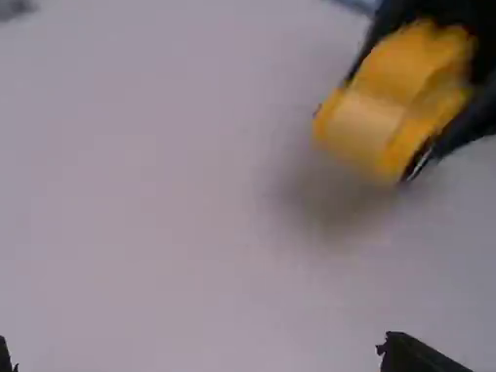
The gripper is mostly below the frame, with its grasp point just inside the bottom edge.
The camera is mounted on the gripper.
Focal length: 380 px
Input: For the dark wheel at pixel (417, 162), what's the left/right correction for the gripper in cm? Just the number. Count right as positive.
Output: 11.2
Input: Looking through the wrist camera, do I go up or down to face the dark wheel at pixel (417, 162) head-on?
Output: up
Input: What's the approach distance from the fingertips to the dark wheel at pixel (417, 162) in cm? Just the number.
Output: 11.5
